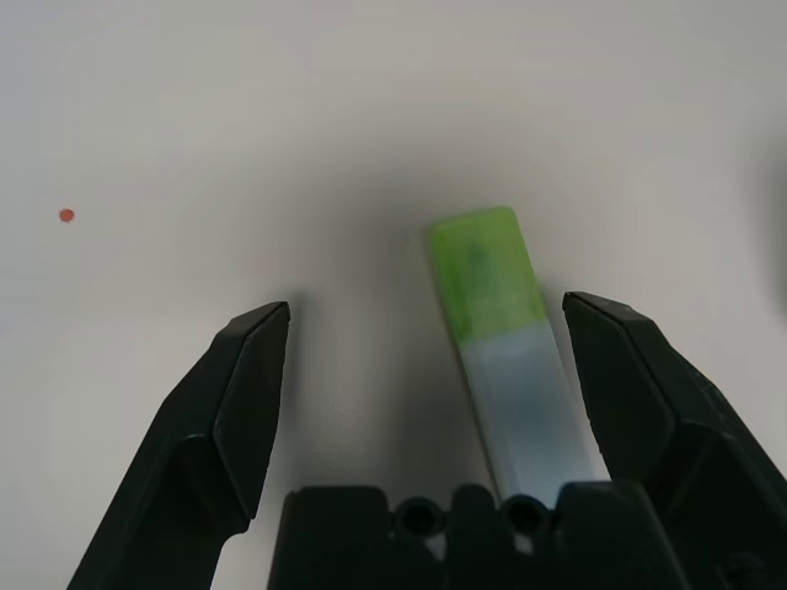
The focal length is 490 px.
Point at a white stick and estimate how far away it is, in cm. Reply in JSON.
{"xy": [507, 344], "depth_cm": 13.8}
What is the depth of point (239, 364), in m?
0.090
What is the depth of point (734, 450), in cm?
6.9
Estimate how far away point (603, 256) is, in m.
0.152
